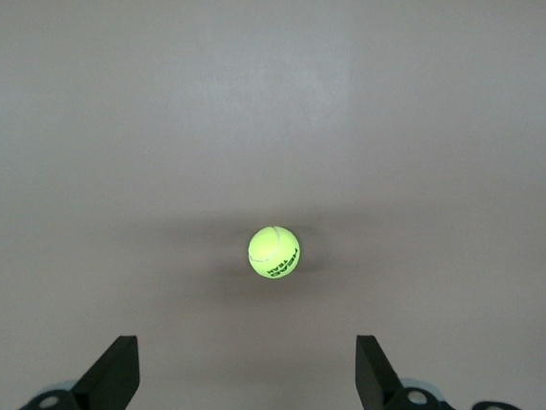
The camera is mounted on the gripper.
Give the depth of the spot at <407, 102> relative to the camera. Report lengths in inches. 17.8 inches
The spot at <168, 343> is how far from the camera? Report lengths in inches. 20.6 inches
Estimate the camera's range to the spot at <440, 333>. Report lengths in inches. 20.4 inches
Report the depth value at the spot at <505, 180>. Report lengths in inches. 18.6 inches
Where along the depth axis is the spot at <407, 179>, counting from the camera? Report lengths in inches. 18.6 inches
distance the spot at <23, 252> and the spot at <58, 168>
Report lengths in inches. 5.1 inches
